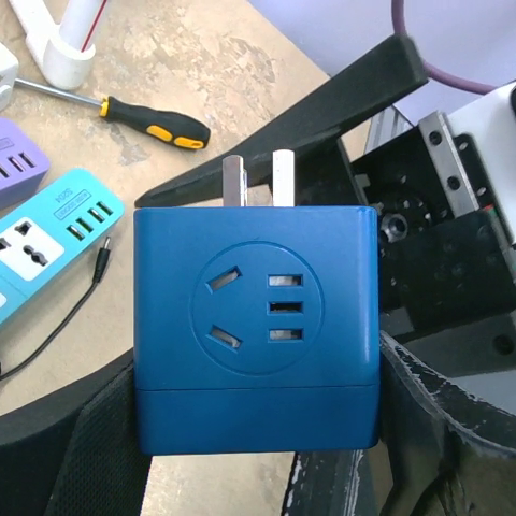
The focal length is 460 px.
[request] Which lies at the greater depth: the blue socket block at pixel (258, 330) or the screwdriver?
[reply] The screwdriver.
[request] Looking at the picture, what's the actual width of the blue socket block at pixel (258, 330)?
[reply] 5.7 cm.
